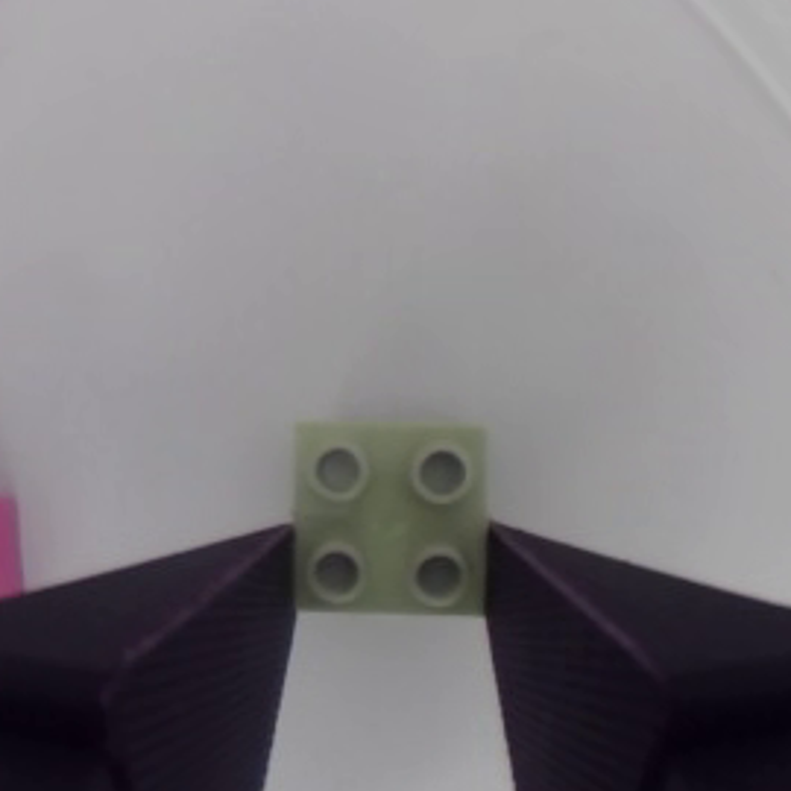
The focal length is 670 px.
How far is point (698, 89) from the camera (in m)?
0.132
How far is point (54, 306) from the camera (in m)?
0.137
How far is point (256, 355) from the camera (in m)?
0.131
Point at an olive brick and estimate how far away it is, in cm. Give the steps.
Pixel: (394, 505)
Edges: (294, 518), (487, 518)
Apparent size = 487 - 294 = 193 px
Physical size ≈ 2.9 cm
Depth = focal length × physical size / apparent size = 670 × 2.9 / 193 = 10.1 cm
